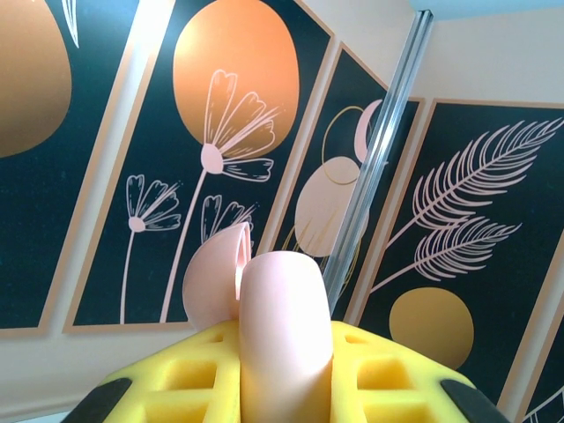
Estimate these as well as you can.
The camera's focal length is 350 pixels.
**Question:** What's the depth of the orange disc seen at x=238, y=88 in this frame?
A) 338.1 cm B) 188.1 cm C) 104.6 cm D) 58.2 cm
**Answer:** D)

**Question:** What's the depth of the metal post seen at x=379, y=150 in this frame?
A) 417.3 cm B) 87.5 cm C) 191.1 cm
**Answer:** B)

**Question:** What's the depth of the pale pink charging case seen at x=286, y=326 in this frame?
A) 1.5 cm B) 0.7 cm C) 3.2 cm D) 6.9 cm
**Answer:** D)

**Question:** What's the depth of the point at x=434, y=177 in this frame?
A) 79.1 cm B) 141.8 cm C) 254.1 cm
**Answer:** A)

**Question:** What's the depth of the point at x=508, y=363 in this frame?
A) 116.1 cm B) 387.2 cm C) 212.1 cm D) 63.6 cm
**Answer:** D)

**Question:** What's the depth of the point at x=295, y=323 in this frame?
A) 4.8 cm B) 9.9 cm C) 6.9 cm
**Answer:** C)

